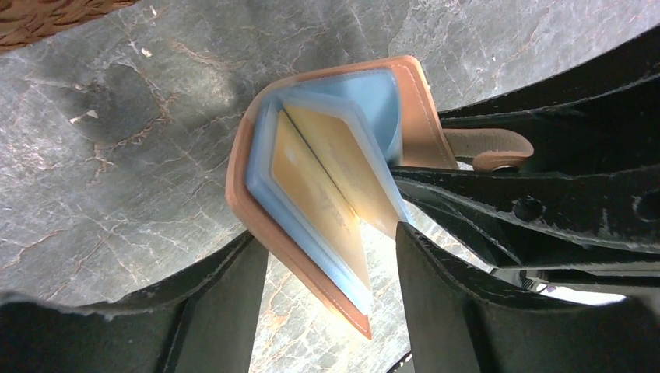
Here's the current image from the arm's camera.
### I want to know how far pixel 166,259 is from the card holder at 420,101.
Roughly 136 millimetres in a straight line.

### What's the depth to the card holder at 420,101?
Depth: 131 millimetres.

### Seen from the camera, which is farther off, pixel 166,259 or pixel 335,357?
The farther one is pixel 335,357.

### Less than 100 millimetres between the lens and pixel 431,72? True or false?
False

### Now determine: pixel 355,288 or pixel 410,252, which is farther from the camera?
Pixel 355,288 is further away.

